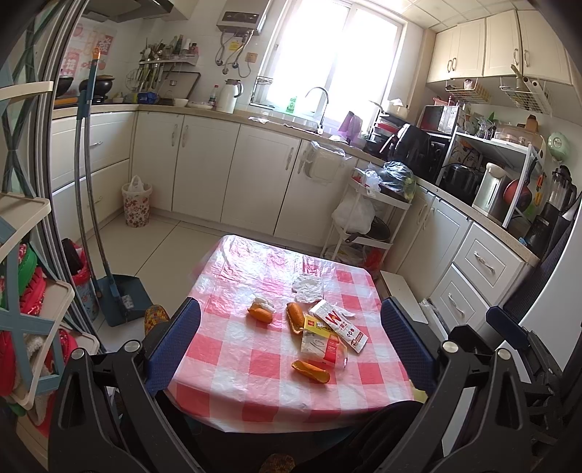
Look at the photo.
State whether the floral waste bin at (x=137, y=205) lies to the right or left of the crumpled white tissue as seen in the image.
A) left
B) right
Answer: A
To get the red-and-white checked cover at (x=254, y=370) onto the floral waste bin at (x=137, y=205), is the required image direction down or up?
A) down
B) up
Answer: B
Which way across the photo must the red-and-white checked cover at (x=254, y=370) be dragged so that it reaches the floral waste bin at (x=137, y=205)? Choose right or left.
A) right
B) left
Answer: B
